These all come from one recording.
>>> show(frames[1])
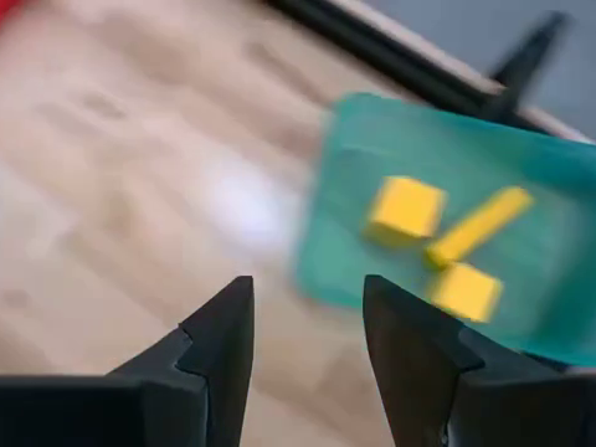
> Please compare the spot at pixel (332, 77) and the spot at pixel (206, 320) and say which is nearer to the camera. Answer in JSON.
{"estimate": "spot at pixel (206, 320)"}
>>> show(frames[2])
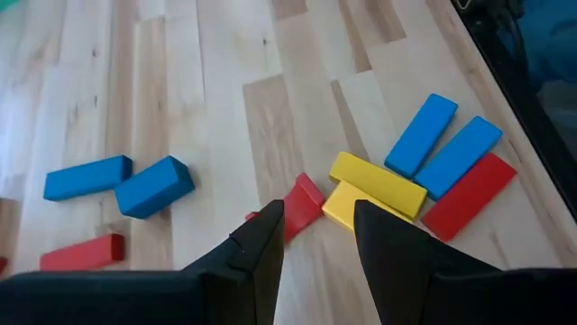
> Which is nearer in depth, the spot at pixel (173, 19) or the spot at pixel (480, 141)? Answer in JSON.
{"estimate": "spot at pixel (480, 141)"}
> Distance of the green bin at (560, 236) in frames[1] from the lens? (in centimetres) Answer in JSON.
{"estimate_cm": 30.4}
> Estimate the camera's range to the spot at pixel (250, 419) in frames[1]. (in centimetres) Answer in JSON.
{"estimate_cm": 26.8}
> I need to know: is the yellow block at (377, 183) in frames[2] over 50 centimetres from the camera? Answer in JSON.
{"estimate": false}
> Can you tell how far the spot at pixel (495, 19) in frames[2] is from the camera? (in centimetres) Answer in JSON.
{"estimate_cm": 25.8}
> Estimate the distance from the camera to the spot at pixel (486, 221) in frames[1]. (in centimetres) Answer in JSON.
{"estimate_cm": 27.8}
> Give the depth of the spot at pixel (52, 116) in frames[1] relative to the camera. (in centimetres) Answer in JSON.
{"estimate_cm": 30.1}
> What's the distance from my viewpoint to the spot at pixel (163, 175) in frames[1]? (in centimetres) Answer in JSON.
{"estimate_cm": 29.7}
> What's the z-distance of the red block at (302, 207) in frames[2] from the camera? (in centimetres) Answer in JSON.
{"estimate_cm": 23.9}
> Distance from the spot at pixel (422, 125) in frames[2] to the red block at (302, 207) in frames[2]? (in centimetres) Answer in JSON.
{"estimate_cm": 12.1}
